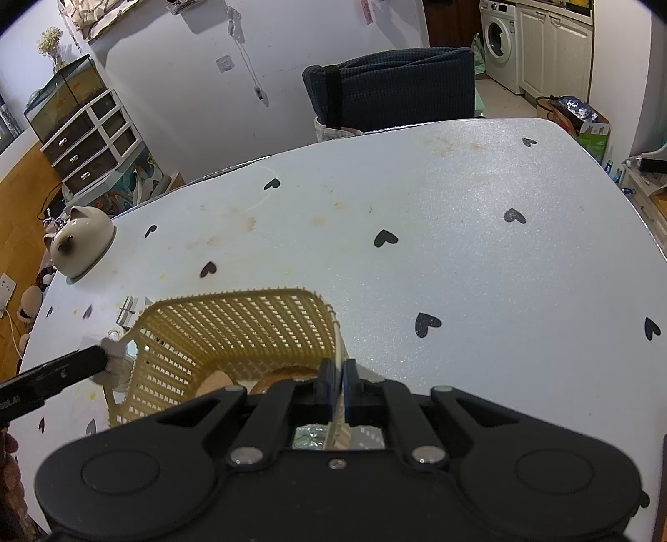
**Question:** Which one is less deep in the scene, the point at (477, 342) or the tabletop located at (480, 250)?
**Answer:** the point at (477, 342)

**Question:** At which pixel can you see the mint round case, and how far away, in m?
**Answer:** not found

